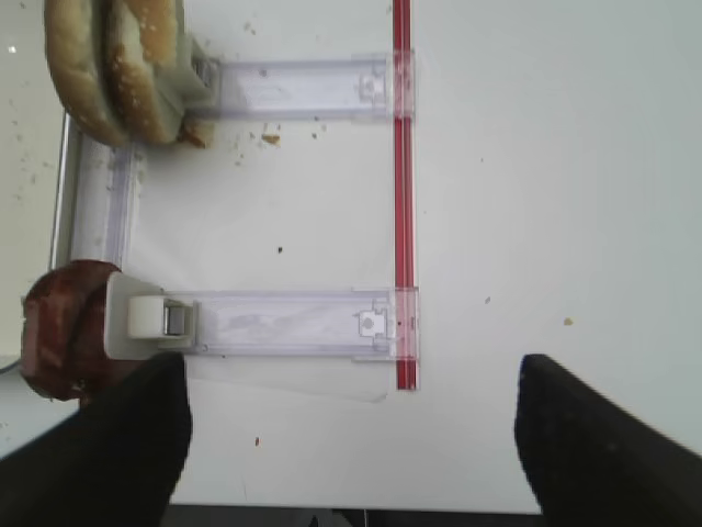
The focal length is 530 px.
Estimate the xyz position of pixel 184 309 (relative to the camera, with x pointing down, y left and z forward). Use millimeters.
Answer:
(32, 86, 274)

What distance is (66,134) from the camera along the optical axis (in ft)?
0.994

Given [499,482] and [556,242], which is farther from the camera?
[556,242]

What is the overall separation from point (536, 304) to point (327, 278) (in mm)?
114

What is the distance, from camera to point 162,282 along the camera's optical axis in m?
0.301

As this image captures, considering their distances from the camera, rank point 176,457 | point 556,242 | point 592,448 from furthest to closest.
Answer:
point 556,242 > point 176,457 > point 592,448

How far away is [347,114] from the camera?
0.314 meters

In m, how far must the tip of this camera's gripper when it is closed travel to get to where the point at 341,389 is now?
0.171

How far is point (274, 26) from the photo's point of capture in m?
0.327

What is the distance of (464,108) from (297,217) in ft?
0.379

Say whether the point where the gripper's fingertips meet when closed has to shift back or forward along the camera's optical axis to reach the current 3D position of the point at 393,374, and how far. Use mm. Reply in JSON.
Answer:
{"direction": "forward", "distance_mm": 165}

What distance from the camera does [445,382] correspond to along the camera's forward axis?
28.3 cm

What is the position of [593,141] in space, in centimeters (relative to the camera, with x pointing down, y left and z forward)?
(-6.0, -13.5, 30.3)

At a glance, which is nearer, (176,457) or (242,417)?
(176,457)

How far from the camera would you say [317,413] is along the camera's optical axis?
11.15 inches

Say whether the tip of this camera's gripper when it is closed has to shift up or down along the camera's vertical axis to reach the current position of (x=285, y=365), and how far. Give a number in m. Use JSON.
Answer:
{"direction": "down", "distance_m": 0.031}

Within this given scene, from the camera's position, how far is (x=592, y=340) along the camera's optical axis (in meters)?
0.283

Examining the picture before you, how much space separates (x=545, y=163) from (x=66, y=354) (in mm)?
259

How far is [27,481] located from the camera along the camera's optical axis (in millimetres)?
70

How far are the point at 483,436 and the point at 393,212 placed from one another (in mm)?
127

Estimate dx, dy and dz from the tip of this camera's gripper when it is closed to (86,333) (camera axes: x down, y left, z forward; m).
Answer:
(0.005, 0.118, 0.118)

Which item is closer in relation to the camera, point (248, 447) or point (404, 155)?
point (248, 447)

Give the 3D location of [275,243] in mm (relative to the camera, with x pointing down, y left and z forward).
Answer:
(-2, 44, 302)

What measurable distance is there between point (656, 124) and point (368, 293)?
0.616ft

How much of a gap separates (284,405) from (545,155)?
199mm

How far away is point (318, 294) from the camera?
295mm

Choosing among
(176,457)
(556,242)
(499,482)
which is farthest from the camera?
(556,242)
